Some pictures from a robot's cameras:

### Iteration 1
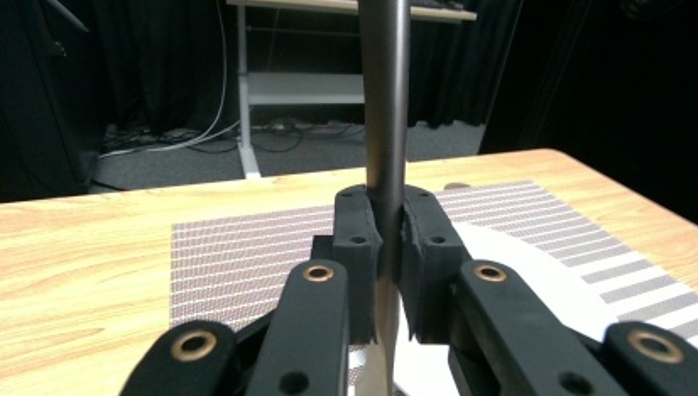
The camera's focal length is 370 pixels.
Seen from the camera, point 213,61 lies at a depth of 1.7 m.

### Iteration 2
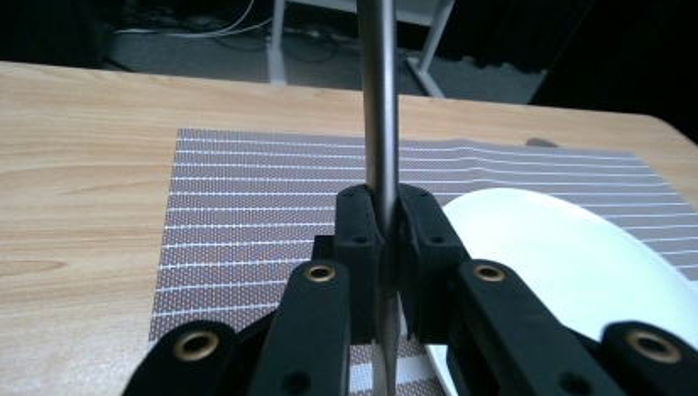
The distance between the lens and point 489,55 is 2.1 m.
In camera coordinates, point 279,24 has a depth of 1.5 m.

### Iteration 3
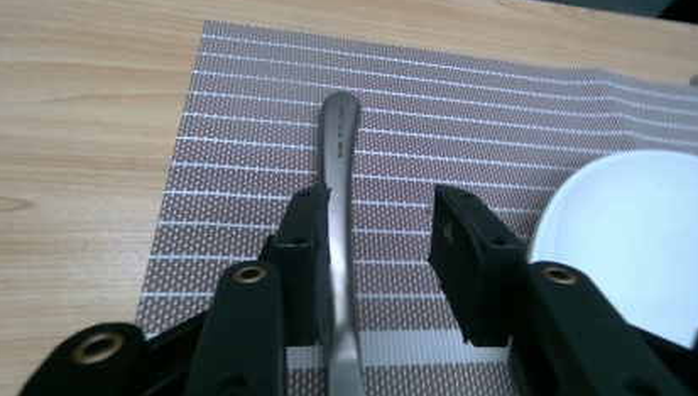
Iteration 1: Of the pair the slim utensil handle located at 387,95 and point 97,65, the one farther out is point 97,65.
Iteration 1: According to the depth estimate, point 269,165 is 1.7 m from the camera.
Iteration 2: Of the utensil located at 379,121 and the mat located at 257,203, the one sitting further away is the mat.
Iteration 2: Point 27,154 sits 0.2 m from the camera.
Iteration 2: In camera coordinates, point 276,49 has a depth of 1.6 m.
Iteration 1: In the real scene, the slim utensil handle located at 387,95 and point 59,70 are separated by 1.5 m, point to point.
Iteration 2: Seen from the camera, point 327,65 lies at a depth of 1.7 m.
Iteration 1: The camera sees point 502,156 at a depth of 0.6 m.
